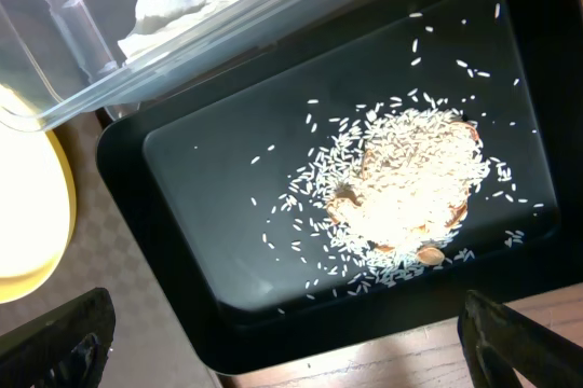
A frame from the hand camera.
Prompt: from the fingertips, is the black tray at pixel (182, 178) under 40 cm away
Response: yep

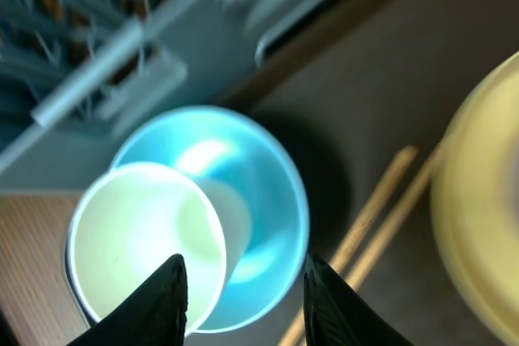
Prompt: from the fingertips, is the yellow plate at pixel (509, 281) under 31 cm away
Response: yep

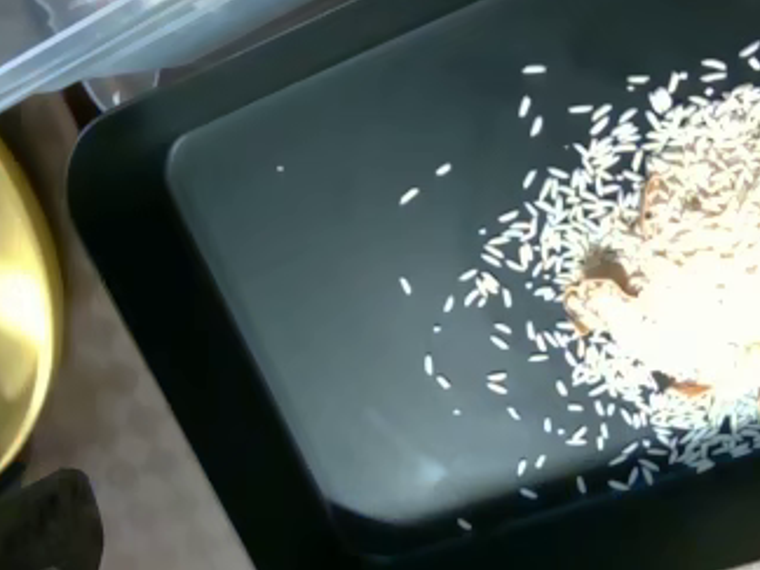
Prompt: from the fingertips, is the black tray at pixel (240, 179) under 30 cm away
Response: yep

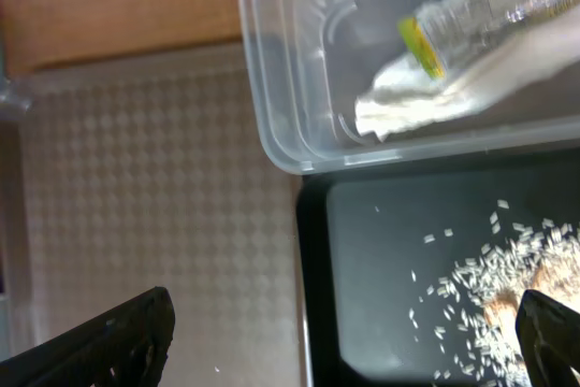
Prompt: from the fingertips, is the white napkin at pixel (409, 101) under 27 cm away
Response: yep

